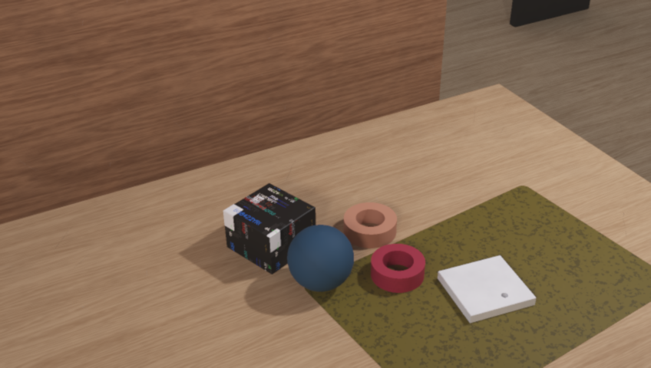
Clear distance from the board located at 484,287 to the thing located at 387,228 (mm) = 74 mm
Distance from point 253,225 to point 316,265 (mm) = 89 mm
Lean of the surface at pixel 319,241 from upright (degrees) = 68°
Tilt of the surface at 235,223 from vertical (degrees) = 0°
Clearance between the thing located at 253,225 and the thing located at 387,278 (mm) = 71 mm
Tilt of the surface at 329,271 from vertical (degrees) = 14°
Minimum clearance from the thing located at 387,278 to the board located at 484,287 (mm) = 14 mm
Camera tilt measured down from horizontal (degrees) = 35°
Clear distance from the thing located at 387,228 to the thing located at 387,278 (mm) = 21 mm
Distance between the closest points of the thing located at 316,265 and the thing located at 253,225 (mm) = 14 mm
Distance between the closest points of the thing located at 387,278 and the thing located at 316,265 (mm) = 21 mm
